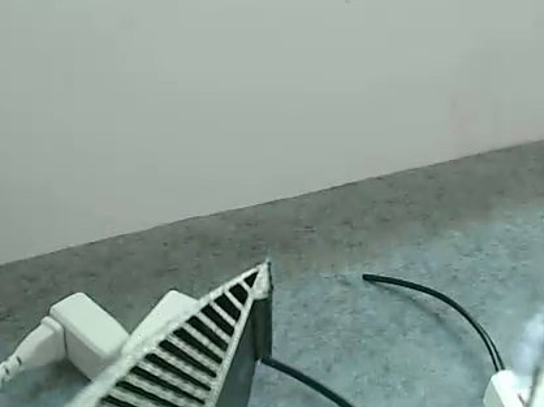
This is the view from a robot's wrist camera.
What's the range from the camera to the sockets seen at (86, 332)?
12.1 in
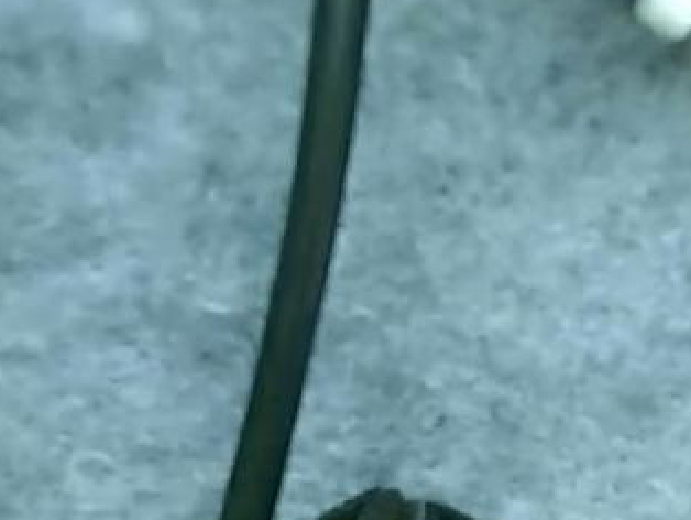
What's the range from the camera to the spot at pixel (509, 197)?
4.1 in
